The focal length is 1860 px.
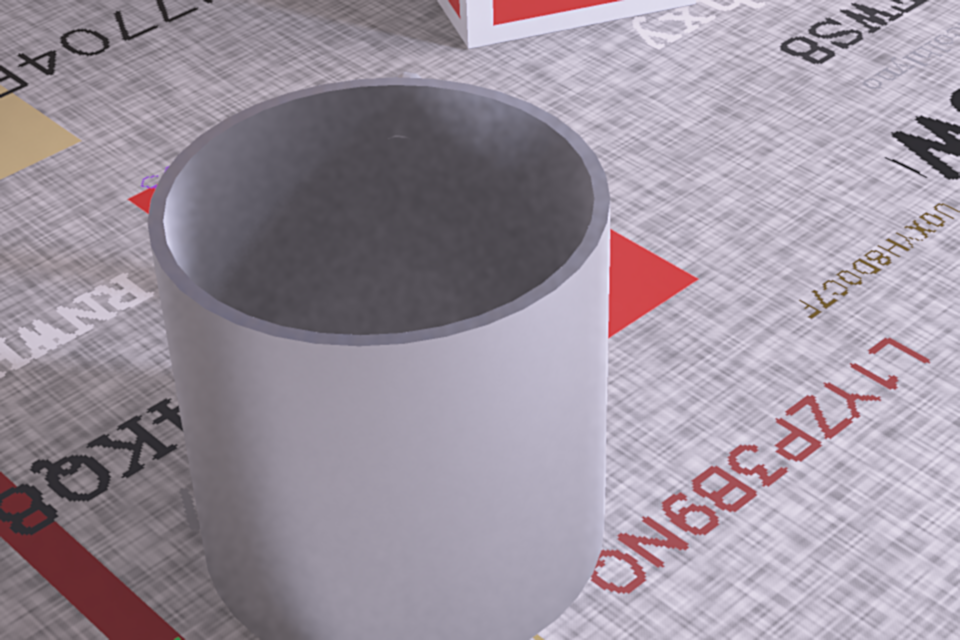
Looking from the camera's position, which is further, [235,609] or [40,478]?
[40,478]

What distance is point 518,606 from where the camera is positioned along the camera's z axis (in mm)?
370

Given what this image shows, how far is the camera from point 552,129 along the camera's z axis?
0.369 meters

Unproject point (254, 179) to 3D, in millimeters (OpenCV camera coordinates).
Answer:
(-47, -29, 384)

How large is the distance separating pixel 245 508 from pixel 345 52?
237 mm

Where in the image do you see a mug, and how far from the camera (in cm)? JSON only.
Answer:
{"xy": [394, 428], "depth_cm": 33.0}

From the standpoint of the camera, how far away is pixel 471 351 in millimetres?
323

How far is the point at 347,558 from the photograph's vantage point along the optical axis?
351mm

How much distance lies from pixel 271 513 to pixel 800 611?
0.112m

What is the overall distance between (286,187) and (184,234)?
3.2 cm

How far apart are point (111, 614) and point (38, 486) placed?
0.147 ft

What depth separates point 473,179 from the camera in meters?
0.393

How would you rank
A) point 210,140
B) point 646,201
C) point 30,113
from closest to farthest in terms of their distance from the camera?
1. point 210,140
2. point 646,201
3. point 30,113

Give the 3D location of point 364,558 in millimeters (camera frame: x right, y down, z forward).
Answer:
(-22, 45, 351)

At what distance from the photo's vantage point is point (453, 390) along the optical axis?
0.327m

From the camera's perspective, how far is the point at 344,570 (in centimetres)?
35.3

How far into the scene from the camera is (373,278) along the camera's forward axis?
16.30 inches
